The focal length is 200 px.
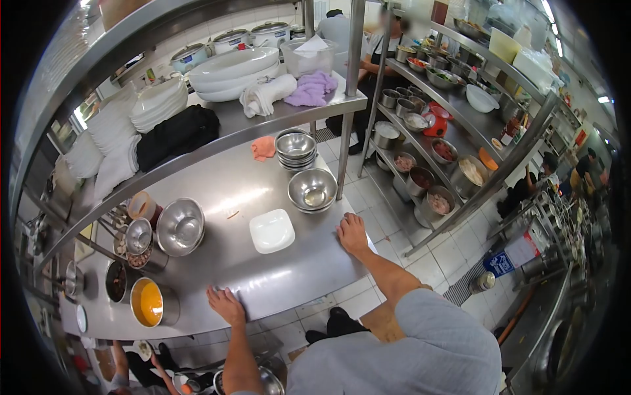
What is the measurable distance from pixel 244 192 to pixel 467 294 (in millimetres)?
2022

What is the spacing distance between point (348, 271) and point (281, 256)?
0.251 metres

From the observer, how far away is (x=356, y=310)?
4.238 ft

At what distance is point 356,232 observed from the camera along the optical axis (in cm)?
66.9

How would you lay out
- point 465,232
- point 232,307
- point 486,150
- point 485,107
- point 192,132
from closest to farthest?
point 192,132, point 232,307, point 486,150, point 485,107, point 465,232

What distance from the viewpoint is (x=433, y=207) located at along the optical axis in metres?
1.073

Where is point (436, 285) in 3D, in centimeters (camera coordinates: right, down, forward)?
(104.1, 77.7, 144.1)

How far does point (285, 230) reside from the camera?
0.693 m

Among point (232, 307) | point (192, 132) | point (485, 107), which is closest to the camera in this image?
point (192, 132)

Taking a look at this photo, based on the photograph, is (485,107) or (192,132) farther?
(485,107)

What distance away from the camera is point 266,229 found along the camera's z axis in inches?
27.22

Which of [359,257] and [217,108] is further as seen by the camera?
[359,257]

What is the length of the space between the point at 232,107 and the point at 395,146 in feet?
4.478

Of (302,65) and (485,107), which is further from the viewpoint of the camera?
(485,107)

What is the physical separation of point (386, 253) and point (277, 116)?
4.953 ft

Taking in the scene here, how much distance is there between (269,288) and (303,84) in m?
0.630

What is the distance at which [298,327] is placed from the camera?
1.302 m

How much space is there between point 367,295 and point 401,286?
1000 mm

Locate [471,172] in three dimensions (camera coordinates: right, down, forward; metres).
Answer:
(0.755, -0.122, 0.777)

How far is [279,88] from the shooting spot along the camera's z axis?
0.347 meters

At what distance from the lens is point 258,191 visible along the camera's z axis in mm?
854

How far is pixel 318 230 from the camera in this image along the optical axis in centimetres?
74.9

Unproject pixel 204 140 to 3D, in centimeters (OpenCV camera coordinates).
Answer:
(-21.3, -10.6, 32.2)
